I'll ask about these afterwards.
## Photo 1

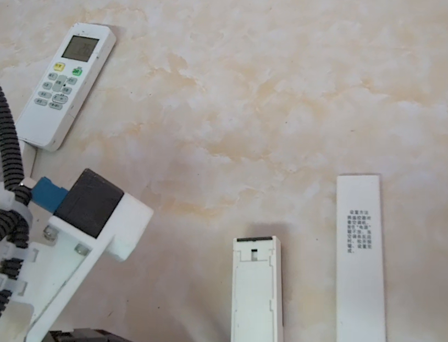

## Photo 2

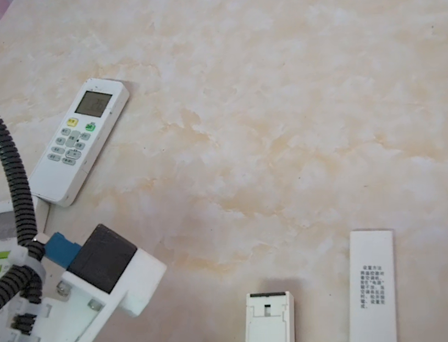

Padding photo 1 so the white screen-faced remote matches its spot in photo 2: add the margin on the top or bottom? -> top
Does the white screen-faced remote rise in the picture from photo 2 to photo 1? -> yes
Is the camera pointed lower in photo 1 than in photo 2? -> yes
